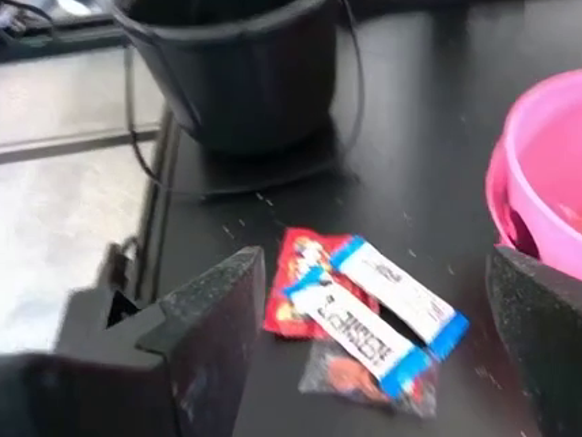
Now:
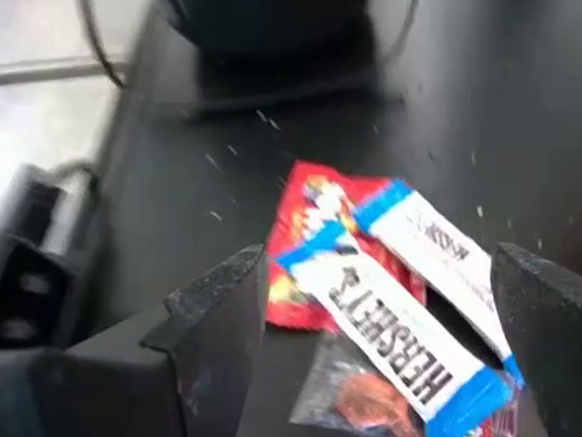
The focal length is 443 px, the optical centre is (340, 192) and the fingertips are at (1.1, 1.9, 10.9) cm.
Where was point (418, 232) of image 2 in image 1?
[370, 268]
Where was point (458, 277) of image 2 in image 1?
[397, 294]
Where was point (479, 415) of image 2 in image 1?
[411, 374]
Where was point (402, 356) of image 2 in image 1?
[364, 342]
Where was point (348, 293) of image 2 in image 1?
[329, 309]
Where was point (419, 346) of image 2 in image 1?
[374, 336]
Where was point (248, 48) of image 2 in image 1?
[246, 148]
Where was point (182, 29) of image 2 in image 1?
[196, 134]
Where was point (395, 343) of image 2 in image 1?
[359, 336]
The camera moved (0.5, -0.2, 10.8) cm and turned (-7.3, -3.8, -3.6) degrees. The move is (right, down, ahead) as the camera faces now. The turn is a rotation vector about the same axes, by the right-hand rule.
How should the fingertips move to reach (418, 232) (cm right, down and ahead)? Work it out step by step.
Same point in image 1: (370, 268)
Lens distortion: small, but the point shifts too little to triangulate reliably
Depth by eye ≈ 19.1 cm
Right of the camera = (x - centre x) × depth / focal length = (418 - 340) × 19.1 / 443 = 3.4 cm
Down from the camera = (y - centre y) × depth / focal length = (232 - 192) × 19.1 / 443 = 1.7 cm
From the fingertips = (right, down, depth) - fingertips = (3.4, 1.7, 19.1) - (1.1, 1.9, 10.9) = (2.3, -0.2, 8.2) cm
Between the fingers? no
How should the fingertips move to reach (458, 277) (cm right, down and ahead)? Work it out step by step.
Same point in image 1: (397, 294)
Lens distortion: small
Without the rotation = (397, 294) rotated by (7.3, 3.8, 3.6) degrees = (421, 241)
Parallax in x = 421 - 458 = -37 px
Pixels from centre = 421 - 340 = 81 px
Depth = (focal length × move right - pixels from centre × move ahead) / parallax = (443 × 0.5 - 81 × 10.8) / (-37) = (221.5 - 874.8) / (-37) = -653.3 / (-37) = 17.7 cm
Right of the camera = (x - centre x) × depth / focal length = (458 - 340) × 17.7 / 443 = 4.7 cm
Down from the camera = (y - centre y) × depth / focal length = (277 - 192) × 17.7 / 443 = 3.4 cm
From the fingertips = (right, down, depth) - fingertips = (4.7, 3.4, 17.7) - (1.1, 1.9, 10.9) = (3.6, 1.5, 6.8) cm
Between the fingers? no
